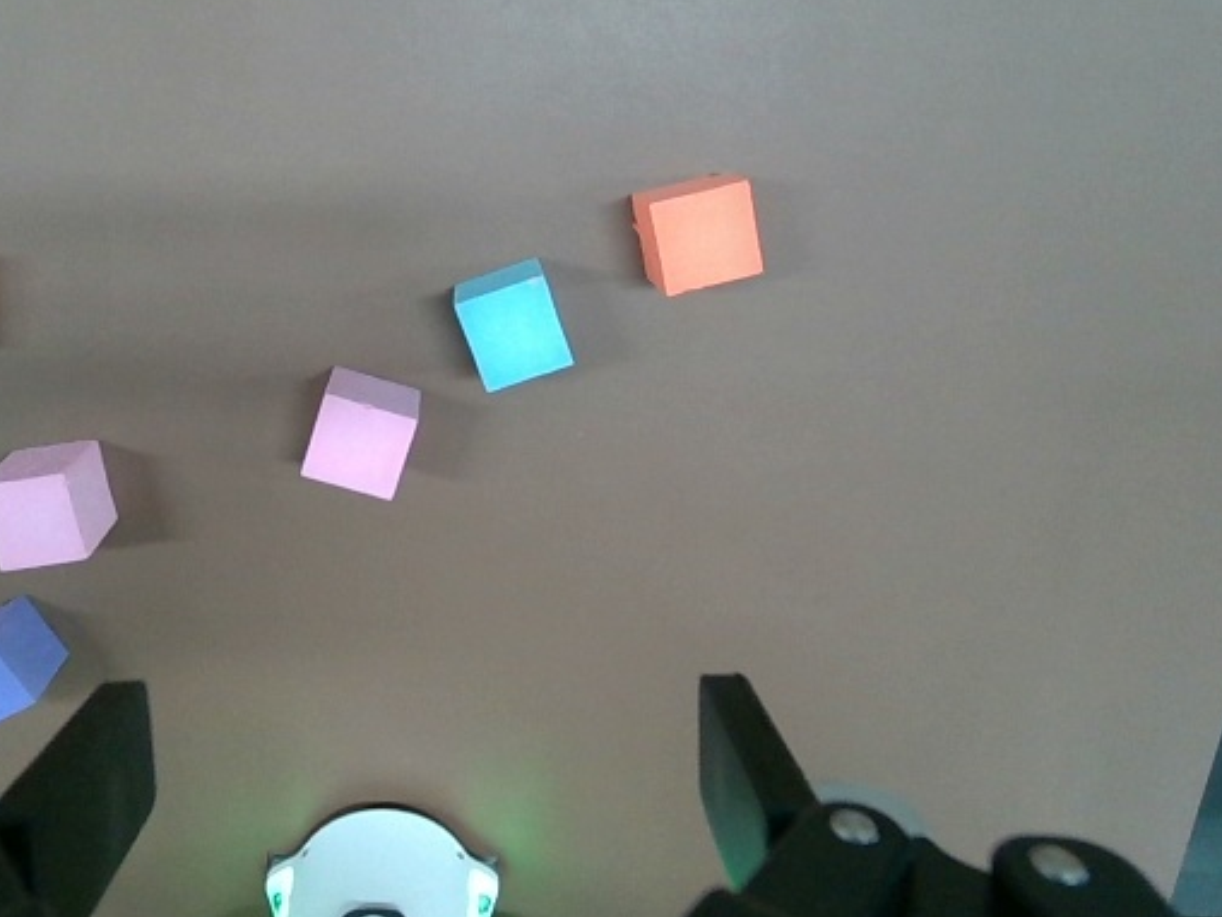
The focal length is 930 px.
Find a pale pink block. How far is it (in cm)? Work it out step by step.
Location: (46, 504)
Edges: (33, 449), (62, 561)
Size in the image = √((62 - 33)² + (561 - 449)²) = 116 px
Real size ≈ 8.0 cm
Depth = focal length · real size / size in the image = 930 · 8.0 / 116 = 64.1 cm
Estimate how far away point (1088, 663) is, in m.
0.73
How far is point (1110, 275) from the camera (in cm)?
63.7
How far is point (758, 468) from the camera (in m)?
0.67
